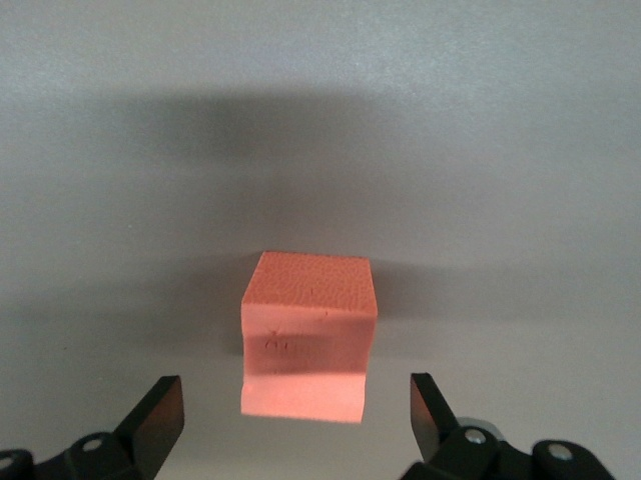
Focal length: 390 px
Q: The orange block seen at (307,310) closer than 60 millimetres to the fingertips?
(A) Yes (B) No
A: A
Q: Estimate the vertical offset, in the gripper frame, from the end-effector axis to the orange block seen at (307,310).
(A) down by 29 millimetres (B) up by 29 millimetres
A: B
